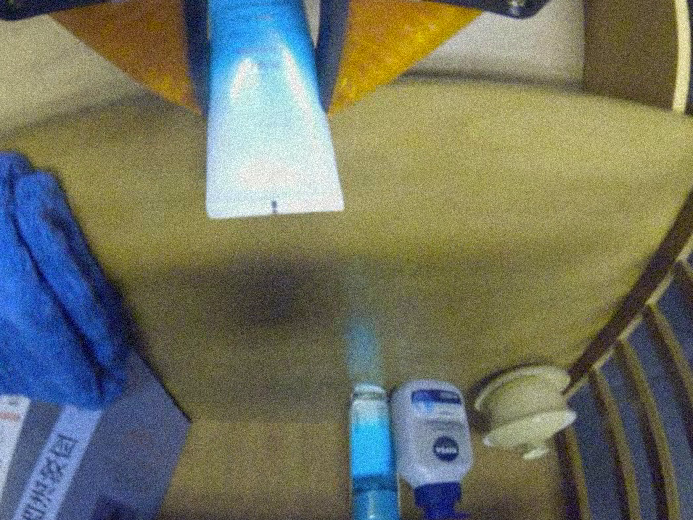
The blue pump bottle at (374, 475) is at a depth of 29.7 centimeters.
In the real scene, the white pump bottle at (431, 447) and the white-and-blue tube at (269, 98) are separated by 30.0 centimeters, point to point.
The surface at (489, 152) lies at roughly 19.2 centimeters from the camera.
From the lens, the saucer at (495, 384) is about 34.4 centimeters away.
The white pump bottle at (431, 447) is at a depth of 30.2 centimeters.
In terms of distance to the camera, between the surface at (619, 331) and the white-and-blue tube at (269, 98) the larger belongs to the surface at (619, 331).
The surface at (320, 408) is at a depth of 39.2 centimeters.
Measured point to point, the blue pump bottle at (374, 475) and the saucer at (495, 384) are 13.2 centimeters apart.
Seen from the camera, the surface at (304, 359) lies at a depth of 32.0 centimeters.
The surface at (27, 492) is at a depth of 18.9 centimeters.
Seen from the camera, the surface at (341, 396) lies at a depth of 37.4 centimeters.
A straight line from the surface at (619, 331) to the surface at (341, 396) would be 25.1 centimeters long.
